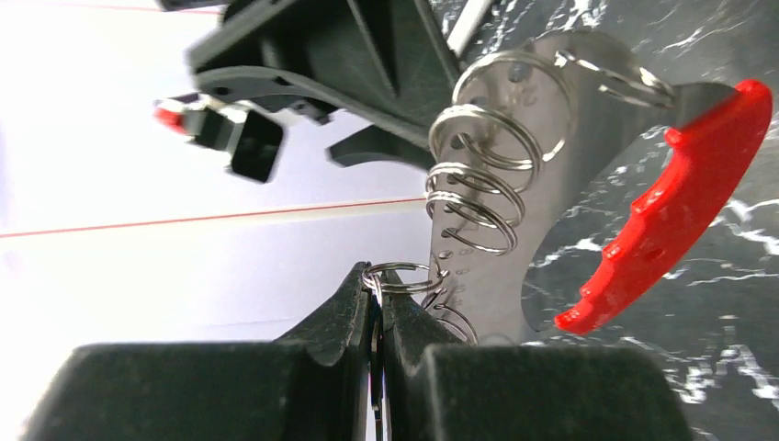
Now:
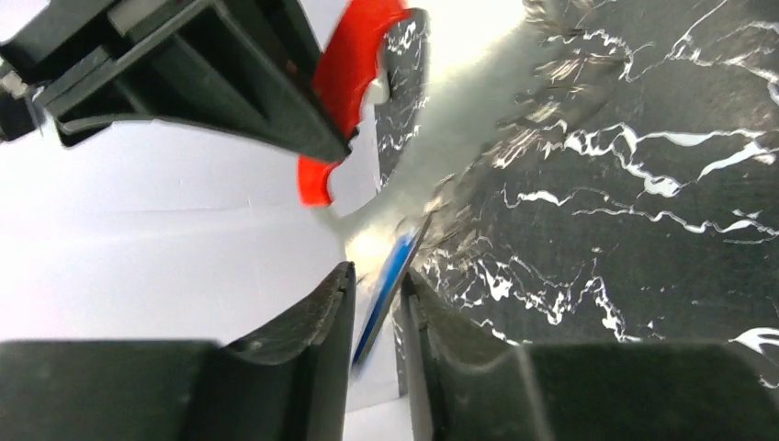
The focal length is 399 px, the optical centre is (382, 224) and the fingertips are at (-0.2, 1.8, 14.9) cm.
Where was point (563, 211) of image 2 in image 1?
[678, 284]
